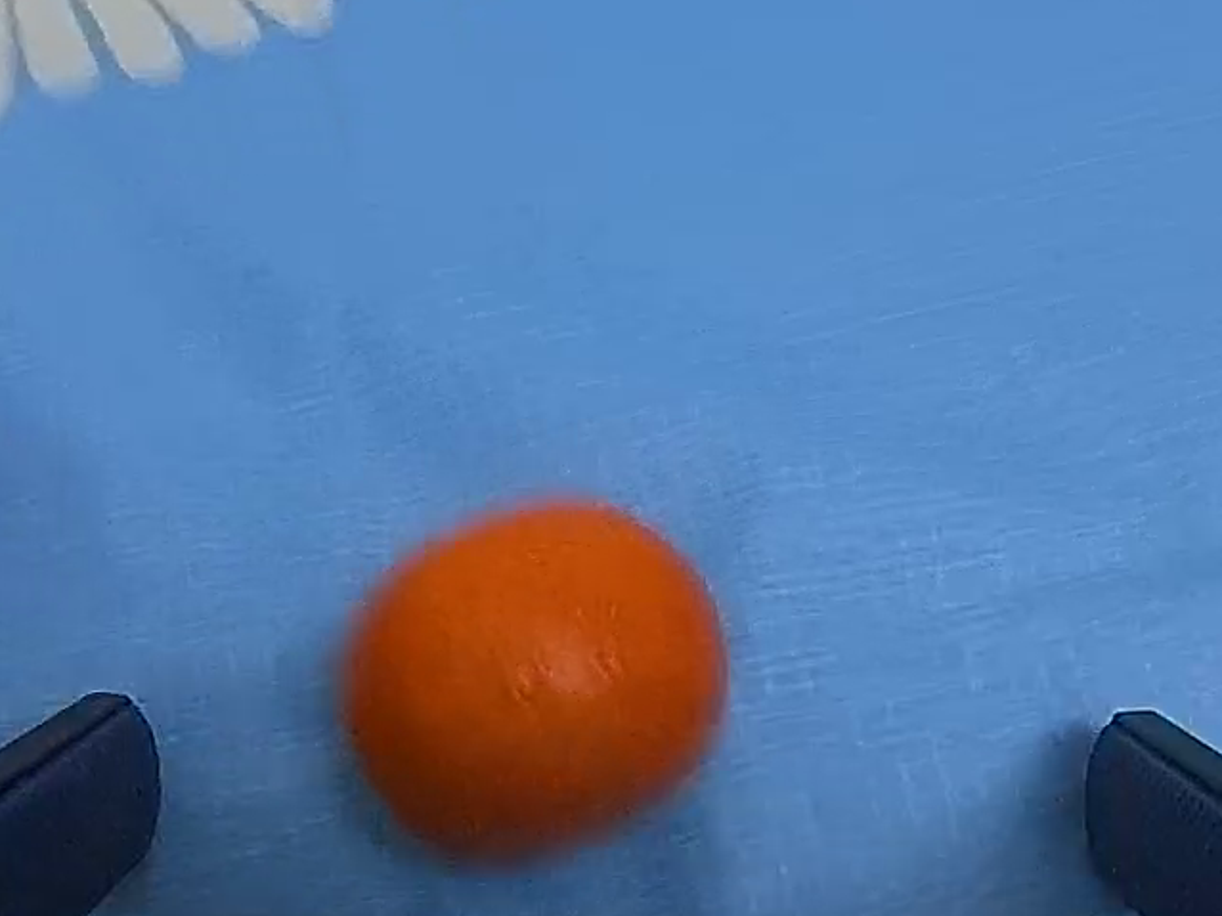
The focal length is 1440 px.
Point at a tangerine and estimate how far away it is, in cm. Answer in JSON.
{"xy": [536, 674], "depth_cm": 12.4}
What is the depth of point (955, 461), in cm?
17.4
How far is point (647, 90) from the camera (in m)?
0.218
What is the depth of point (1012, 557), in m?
0.165
